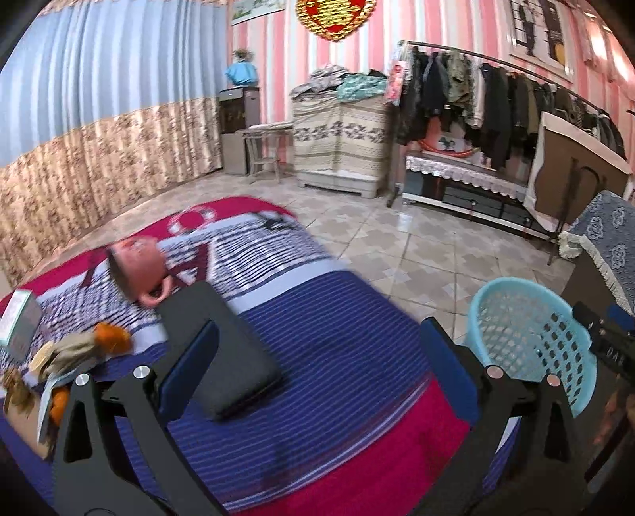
The real-world distance between the bed near (337, 329) and the spot at (359, 160) is approximately 179 centimeters.
The z-distance from the camera to the bed near (337, 329) is 23 centimeters.
The spot at (285, 135) has a depth from the camera of 223 centimeters.
From the viewpoint of this photo, the spot at (314, 270) is 30 centimeters away.
From the lens, the spot at (359, 160) is about 181 centimeters away.
From the spot at (245, 129) to the spot at (314, 270) it is 239 centimeters.
